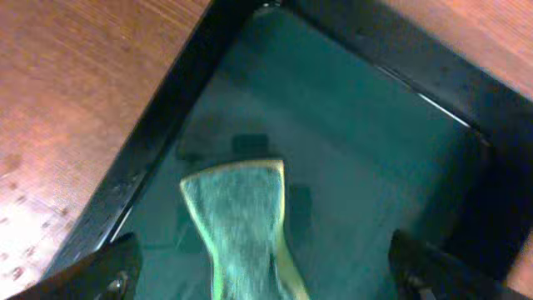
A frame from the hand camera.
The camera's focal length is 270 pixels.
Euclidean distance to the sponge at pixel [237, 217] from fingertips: 1.5 in
